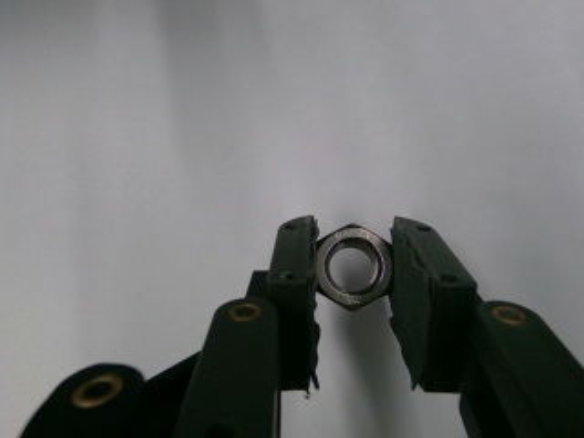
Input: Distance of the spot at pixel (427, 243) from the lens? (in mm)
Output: About 85 mm
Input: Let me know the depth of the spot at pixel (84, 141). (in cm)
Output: About 15.9 cm
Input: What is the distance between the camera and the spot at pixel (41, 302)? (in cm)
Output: About 14.3 cm
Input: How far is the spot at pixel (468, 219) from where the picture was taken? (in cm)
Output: About 12.5 cm
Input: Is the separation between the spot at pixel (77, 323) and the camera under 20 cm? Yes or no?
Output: Yes
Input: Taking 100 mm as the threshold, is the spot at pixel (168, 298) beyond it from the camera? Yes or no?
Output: Yes
